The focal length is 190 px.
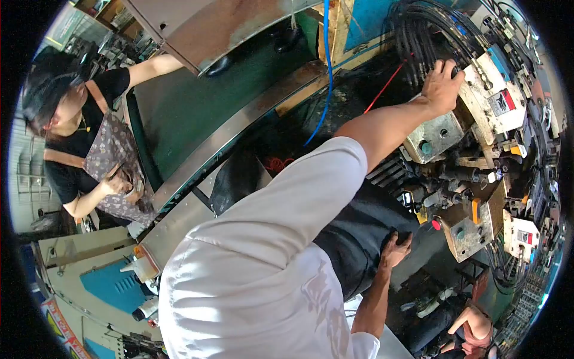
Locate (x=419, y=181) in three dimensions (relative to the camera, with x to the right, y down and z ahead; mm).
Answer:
(820, 37, 975)

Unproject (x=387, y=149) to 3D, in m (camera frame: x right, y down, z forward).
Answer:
(0.156, -0.043, 0.272)

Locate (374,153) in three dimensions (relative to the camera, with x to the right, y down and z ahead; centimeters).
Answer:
(12.5, -3.4, 25.8)

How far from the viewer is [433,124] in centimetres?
52.0

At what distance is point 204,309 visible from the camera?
0.360 ft

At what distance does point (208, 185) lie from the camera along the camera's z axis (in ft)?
2.27

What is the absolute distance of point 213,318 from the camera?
0.11m

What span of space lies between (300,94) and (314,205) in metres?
0.64

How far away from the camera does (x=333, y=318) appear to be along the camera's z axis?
30.1cm

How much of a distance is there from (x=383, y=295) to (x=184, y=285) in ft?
1.69

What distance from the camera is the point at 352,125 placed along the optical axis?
0.836 feet

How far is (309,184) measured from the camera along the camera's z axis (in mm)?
203

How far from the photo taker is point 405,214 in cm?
102.5

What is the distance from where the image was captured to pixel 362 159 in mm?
232

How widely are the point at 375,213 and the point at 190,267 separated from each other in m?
0.61
